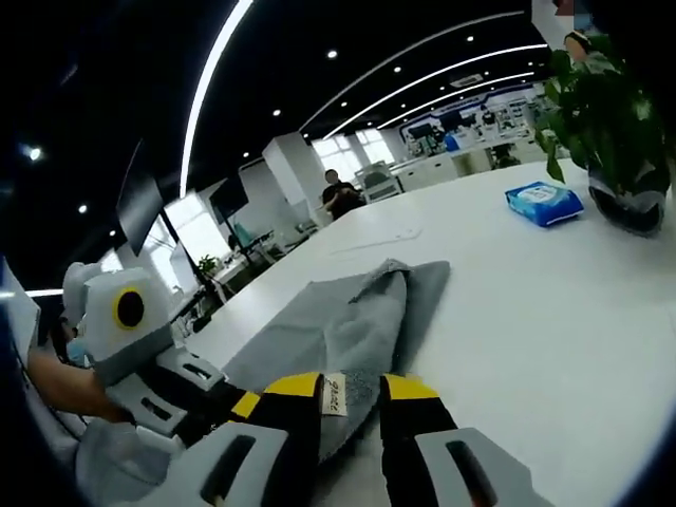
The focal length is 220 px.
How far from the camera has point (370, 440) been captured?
0.146 meters

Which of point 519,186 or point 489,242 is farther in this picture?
point 519,186

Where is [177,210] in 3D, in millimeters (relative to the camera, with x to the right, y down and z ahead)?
(-3204, -1125, 3196)

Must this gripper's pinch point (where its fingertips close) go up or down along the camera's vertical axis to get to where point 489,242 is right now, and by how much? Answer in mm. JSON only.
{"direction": "up", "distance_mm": 102}

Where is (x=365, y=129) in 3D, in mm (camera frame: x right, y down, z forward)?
(515, -4003, 5406)

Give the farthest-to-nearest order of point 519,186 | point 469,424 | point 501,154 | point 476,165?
point 501,154, point 476,165, point 519,186, point 469,424

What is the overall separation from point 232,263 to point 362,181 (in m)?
2.011

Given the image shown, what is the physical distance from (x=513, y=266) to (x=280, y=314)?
453 millimetres

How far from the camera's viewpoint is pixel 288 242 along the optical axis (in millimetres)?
3255

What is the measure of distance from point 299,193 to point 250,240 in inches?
97.86

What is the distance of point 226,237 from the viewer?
3.873m

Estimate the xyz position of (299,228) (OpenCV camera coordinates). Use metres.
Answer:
(-0.737, -0.633, 3.303)

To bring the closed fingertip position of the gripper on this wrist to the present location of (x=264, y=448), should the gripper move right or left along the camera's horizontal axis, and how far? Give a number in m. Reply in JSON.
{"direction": "left", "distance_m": 0.034}

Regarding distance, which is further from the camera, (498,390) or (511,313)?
(511,313)

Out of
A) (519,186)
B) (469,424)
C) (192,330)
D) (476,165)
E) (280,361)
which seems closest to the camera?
(469,424)

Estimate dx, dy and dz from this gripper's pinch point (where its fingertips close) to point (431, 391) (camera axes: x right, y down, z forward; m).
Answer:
(0.026, -0.001, -0.044)

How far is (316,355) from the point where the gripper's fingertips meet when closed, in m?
0.180

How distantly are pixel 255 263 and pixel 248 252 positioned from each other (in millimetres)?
147

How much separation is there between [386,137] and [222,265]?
5387 millimetres

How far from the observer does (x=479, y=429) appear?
0.367 ft

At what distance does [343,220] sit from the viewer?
1.169 m

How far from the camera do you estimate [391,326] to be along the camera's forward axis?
21.8 cm

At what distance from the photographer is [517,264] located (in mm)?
239

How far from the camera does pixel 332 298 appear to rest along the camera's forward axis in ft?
1.374

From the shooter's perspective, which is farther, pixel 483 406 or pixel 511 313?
pixel 511 313

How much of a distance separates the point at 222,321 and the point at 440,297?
0.691 meters

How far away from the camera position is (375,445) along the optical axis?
0.140 m
